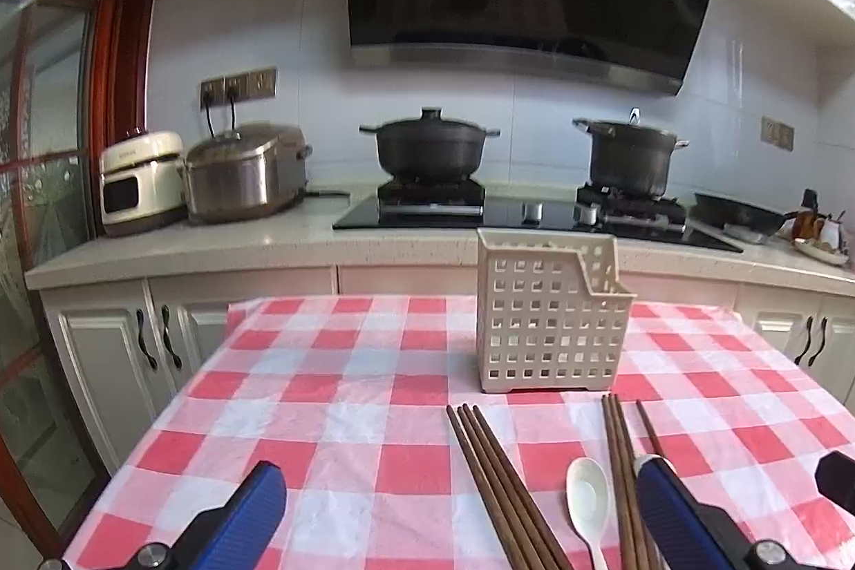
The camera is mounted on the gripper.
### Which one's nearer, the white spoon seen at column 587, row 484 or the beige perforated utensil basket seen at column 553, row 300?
white spoon

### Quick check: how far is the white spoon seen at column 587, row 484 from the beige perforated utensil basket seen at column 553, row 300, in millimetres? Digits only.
167

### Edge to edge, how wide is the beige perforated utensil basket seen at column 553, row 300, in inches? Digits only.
6

